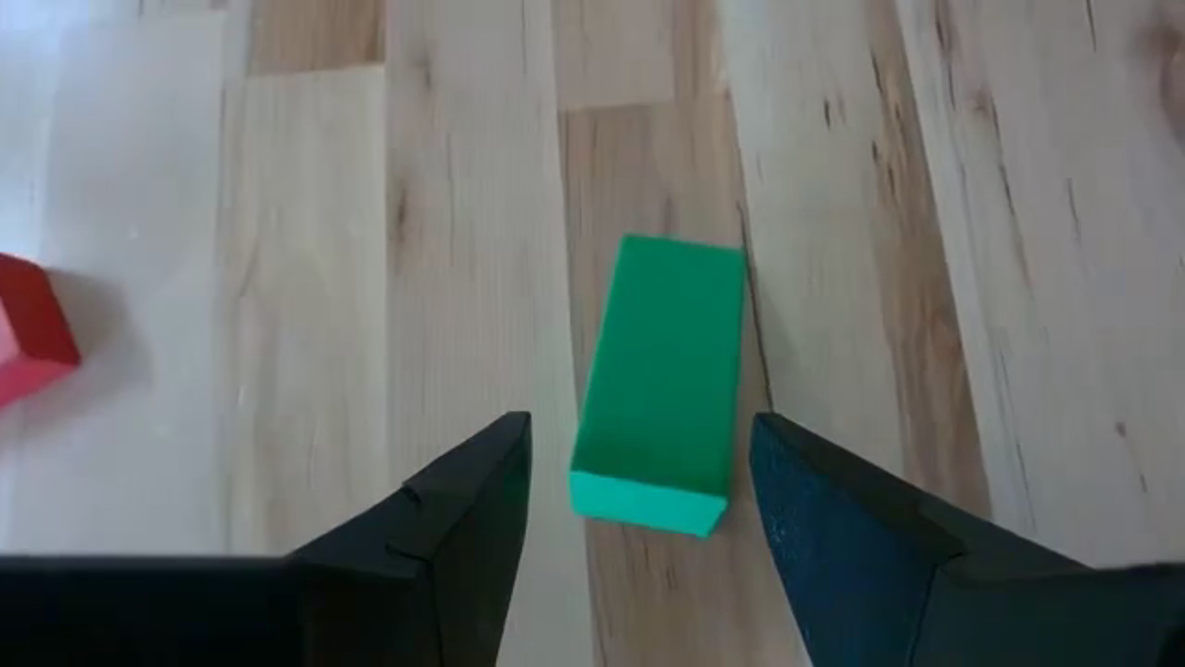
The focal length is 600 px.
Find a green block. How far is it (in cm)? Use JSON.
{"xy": [652, 460], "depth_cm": 11.2}
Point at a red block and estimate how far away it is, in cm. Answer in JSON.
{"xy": [39, 351], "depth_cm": 13.7}
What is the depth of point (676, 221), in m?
0.144
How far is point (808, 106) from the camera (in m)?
0.148
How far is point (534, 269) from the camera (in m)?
0.144
